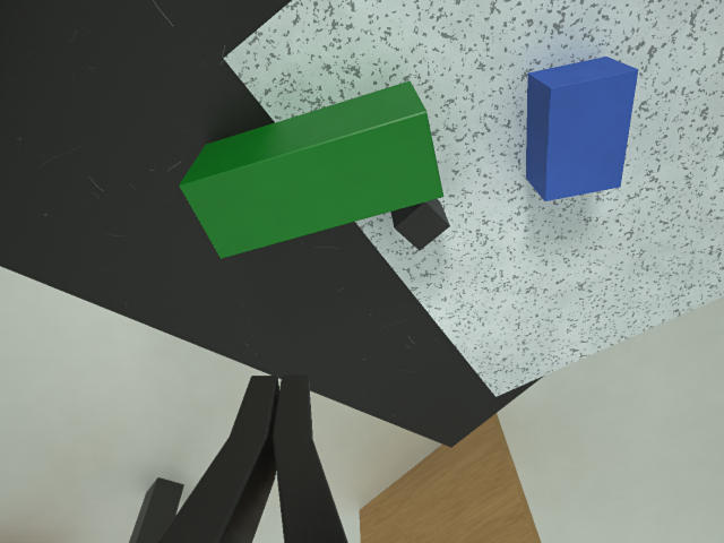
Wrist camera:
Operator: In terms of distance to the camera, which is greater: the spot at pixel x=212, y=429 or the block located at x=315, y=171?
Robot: spot at pixel x=212, y=429
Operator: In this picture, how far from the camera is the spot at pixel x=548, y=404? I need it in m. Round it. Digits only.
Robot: 1.79
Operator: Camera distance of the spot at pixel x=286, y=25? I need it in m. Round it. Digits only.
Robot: 0.29
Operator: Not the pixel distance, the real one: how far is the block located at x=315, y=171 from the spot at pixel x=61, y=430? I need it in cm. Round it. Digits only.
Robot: 196
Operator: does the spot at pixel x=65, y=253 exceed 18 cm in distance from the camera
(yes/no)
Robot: yes
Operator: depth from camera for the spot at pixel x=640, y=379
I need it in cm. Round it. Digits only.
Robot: 173
